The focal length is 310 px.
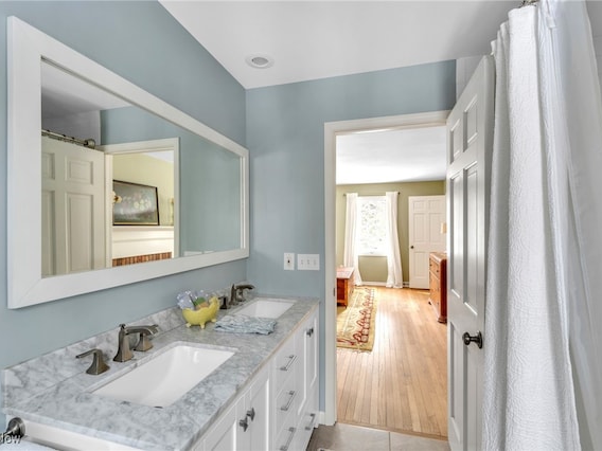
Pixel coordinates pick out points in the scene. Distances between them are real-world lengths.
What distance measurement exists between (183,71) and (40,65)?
2.55 feet

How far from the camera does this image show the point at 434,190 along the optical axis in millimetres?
6723

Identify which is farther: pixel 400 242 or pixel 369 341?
pixel 400 242

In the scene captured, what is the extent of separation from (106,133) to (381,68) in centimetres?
165

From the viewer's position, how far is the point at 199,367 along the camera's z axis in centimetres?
125

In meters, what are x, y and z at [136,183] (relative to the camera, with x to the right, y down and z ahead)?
(-0.71, -0.18, 1.32)

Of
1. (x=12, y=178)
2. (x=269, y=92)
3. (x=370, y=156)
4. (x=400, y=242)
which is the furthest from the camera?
(x=400, y=242)

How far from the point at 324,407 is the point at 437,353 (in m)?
1.78

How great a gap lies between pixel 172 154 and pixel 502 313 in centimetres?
156

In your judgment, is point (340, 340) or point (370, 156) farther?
point (370, 156)

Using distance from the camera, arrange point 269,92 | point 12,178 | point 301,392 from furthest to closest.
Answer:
point 269,92 > point 301,392 > point 12,178

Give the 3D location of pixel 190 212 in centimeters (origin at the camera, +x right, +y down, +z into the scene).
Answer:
(-60, -7, 166)

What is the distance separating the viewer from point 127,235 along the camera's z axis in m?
1.27

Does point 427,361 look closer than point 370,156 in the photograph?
Yes

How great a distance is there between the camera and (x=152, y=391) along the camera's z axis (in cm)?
115

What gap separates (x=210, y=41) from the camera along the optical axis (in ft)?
5.65

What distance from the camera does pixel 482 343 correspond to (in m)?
1.22

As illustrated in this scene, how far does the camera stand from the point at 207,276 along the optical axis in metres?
1.80

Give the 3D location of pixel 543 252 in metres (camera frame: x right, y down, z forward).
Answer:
(0.76, 0.08, 0.96)

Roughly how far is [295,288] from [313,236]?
39 cm

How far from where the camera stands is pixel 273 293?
87.4 inches

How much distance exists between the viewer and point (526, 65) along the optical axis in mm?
1001

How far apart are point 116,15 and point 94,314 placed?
1158 millimetres
